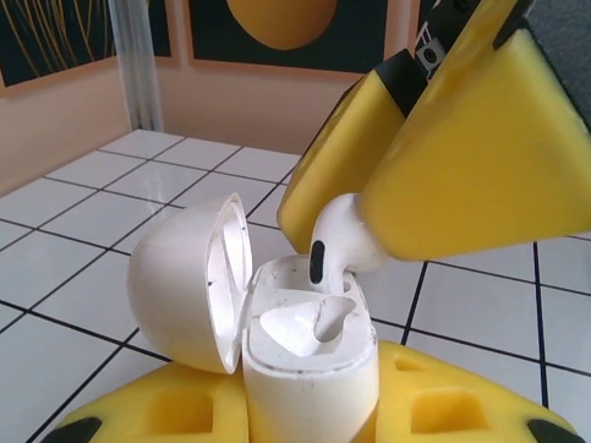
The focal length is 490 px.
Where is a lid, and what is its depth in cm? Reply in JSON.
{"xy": [191, 267], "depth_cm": 6.5}
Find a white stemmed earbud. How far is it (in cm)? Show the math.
Position in the image: (345, 246)
Edges: (309, 260), (368, 230)
Size in the image = √((368 − 309)² + (260 − 230)²) = 66 px
Actual size ≈ 1.2 cm
Distance = focal length × actual size ÷ size in the image = 490 × 1.2 ÷ 66 = 8.9 cm
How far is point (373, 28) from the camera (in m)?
0.656
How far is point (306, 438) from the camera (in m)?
0.064
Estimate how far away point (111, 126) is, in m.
0.801
